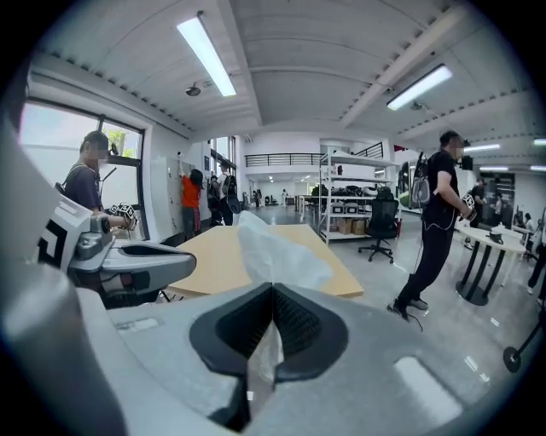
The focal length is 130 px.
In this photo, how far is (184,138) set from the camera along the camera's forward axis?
2.323 m

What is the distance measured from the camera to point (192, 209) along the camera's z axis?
2.119 m

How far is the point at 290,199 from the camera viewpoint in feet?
19.142

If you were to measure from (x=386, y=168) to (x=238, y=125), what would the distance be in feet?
12.029

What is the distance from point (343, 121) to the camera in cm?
222.7

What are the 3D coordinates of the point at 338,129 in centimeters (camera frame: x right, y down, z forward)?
(149.7, -206.6, 241.9)

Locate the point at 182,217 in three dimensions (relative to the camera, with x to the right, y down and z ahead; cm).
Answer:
(-162.0, -3.6, 202.2)

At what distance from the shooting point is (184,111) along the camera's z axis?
1.698 meters

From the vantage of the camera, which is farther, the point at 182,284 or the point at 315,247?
the point at 315,247

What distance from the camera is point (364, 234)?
7.692 ft

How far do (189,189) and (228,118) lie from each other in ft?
5.657

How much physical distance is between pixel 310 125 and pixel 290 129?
47.4 cm

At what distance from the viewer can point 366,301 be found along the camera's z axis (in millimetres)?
1005

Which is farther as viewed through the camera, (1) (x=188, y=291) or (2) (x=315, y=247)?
(2) (x=315, y=247)

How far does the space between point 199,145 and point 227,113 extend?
136.3 centimetres

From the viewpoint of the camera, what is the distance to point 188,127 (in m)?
2.250

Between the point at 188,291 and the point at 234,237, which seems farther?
the point at 234,237
